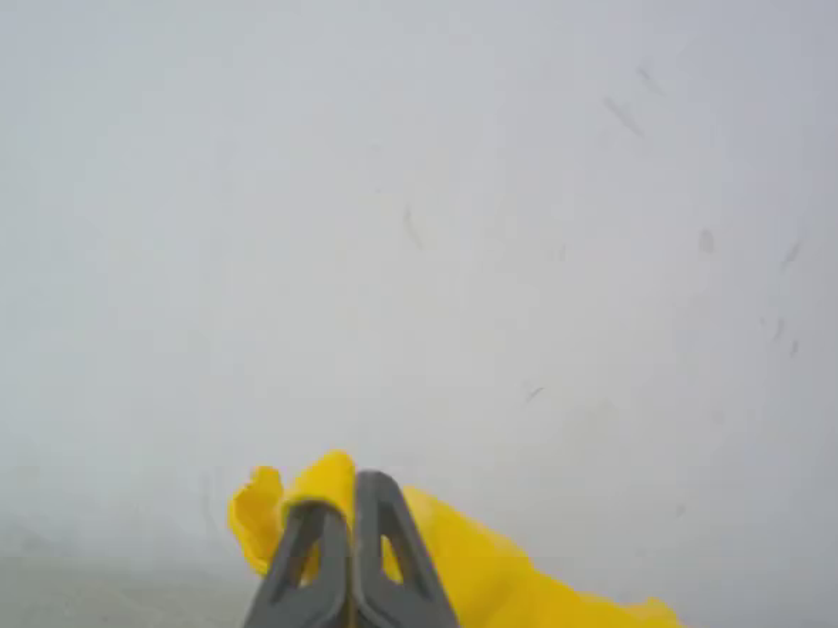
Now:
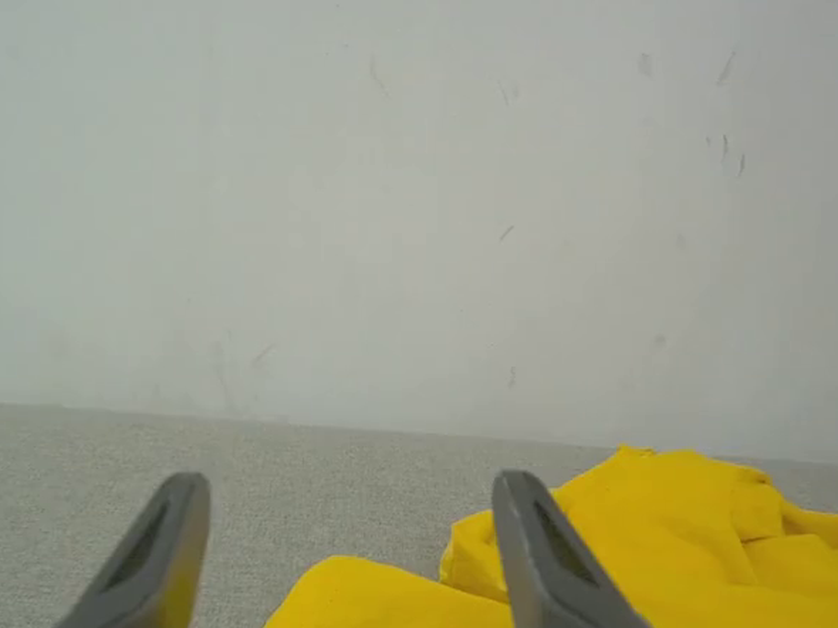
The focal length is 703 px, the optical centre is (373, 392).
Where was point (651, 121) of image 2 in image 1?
[703, 299]
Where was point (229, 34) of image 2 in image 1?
[250, 171]
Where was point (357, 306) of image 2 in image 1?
[363, 456]
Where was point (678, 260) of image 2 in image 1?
[712, 437]
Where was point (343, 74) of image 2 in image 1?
[373, 223]
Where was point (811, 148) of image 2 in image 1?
out of view
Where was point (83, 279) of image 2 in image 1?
[62, 406]
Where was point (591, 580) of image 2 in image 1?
on the gripper
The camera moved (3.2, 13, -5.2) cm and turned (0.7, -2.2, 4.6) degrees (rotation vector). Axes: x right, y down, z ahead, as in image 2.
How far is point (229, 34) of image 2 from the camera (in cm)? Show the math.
Same point in image 1: (250, 171)
Lens distortion: small
Without the rotation = (250, 171) rotated by (-0.7, 2.2, -4.6) degrees = (261, 191)
Disparity in y = 191 - 34 = 157 px
Pixels from centre = 191 - 392 = -201 px
Depth = (focal length · move down - pixels from centre · move ahead) / disparity = (703 · 13 - (-201) · (-5.2)) / 157 = (9139 - 1045.2) / 157 = 8093.8 / 157 = 51.6 cm
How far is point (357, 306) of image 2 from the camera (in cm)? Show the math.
Same point in image 1: (363, 456)
Lens distortion: small
Without the rotation = (363, 456) rotated by (-0.7, 2.2, -4.6) degrees = (395, 464)
Disparity in y = 464 - 306 = 158 px
Pixels from centre = 464 - 392 = 72 px
Depth = (focal length · move down - pixels from centre · move ahead) / disparity = (703 · 13 - 72 · (-5.2)) / 158 = (9139 - (-374.4)) / 158 = 9513.4 / 158 = 60.2 cm
